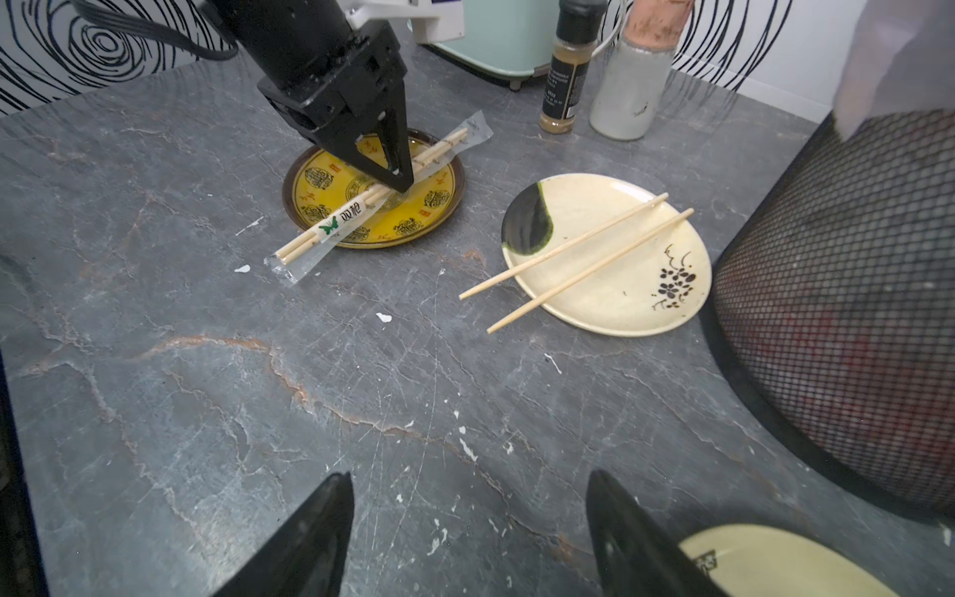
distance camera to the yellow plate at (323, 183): 29.9 cm.
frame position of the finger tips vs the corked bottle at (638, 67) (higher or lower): Lower.
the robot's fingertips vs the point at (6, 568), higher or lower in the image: Higher.
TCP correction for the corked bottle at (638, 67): 15.5 cm to the right, 12.8 cm up.
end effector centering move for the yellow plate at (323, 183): 13.2 cm to the left, 4.0 cm up.
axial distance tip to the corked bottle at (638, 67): 30.4 cm.
